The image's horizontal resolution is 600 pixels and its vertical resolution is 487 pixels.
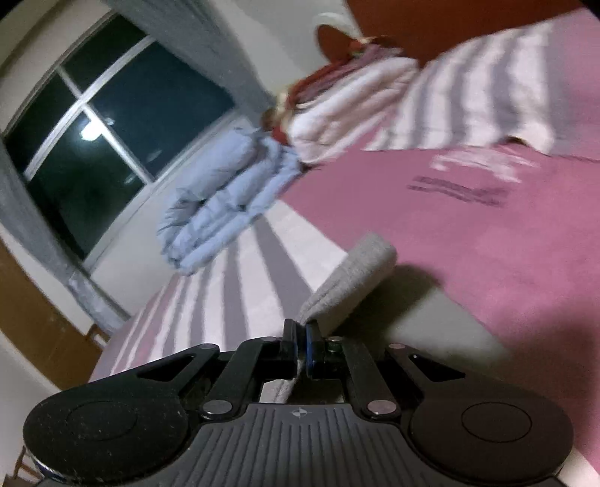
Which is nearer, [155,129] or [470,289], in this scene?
[470,289]

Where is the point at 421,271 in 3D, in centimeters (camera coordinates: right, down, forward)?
(11.1, 1.0, 23.8)

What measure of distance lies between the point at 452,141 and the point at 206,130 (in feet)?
5.281

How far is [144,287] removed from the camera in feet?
5.530

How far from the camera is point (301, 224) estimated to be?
1.735 ft

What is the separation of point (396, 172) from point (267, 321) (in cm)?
31.4

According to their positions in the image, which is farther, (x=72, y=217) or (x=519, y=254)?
(x=72, y=217)

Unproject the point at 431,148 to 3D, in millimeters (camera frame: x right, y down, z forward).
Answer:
(226, -192, 413)

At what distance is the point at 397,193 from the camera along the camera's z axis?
37.7cm

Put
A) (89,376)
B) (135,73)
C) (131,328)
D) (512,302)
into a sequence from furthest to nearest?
(89,376) > (135,73) > (131,328) > (512,302)

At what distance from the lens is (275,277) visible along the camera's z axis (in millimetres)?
434

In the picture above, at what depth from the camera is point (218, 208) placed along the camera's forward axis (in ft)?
2.706

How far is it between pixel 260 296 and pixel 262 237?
23.2 centimetres

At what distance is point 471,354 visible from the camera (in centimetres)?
14.8

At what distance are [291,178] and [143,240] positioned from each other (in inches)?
50.18

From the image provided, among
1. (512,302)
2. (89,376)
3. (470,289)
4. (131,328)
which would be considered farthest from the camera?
(89,376)

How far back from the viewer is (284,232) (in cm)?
55.3

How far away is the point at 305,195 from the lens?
2.137ft

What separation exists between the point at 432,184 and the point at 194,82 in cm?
178.2

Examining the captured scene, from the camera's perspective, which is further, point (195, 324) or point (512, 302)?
point (195, 324)

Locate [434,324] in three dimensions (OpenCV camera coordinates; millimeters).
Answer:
(95, 46, 177)

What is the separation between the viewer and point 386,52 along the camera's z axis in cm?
71.6

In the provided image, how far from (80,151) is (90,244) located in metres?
0.669
